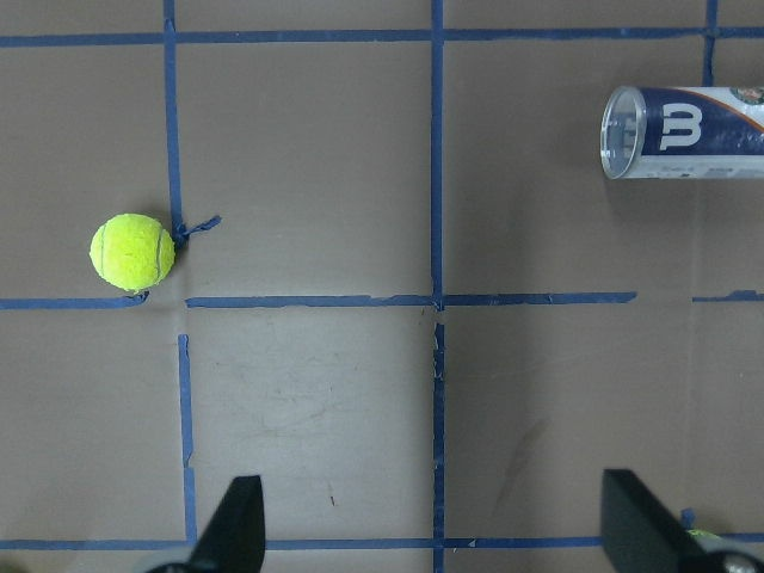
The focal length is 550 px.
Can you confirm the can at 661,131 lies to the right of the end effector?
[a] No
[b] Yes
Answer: [b]
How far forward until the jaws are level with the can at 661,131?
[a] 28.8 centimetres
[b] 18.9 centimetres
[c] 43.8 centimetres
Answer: [a]
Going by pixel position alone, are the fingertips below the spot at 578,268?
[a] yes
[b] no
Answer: [a]
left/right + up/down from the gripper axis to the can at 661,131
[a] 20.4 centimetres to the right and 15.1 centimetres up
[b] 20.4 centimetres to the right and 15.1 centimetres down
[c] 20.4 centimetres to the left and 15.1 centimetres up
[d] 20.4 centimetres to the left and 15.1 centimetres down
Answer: [a]
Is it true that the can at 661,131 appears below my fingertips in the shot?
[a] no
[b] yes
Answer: [a]
